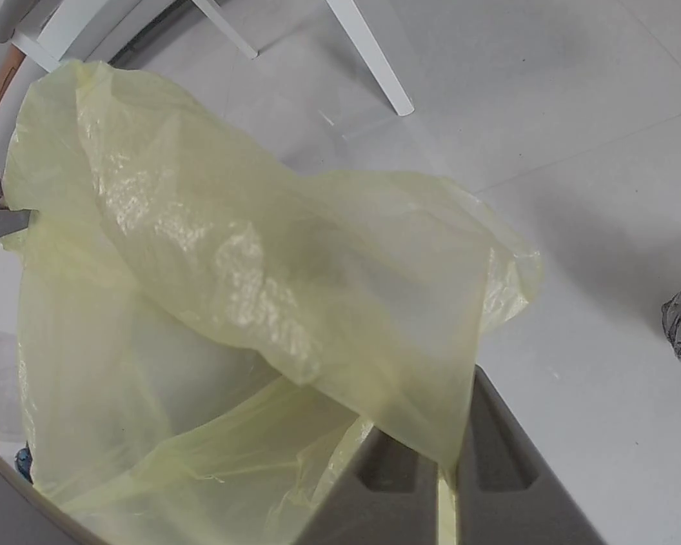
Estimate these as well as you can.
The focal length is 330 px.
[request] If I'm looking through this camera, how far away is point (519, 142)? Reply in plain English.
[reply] Point (519, 142) is at a depth of 0.344m.
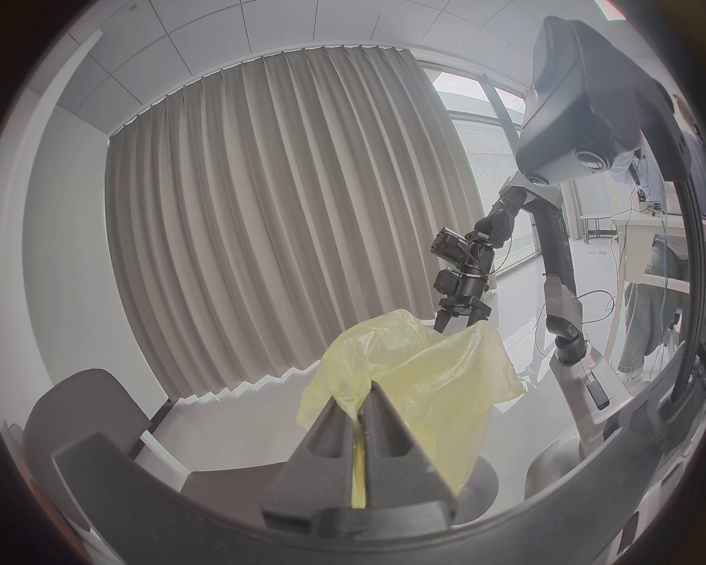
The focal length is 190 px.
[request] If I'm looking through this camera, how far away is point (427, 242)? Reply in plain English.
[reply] Point (427, 242) is at a depth of 1.457m.
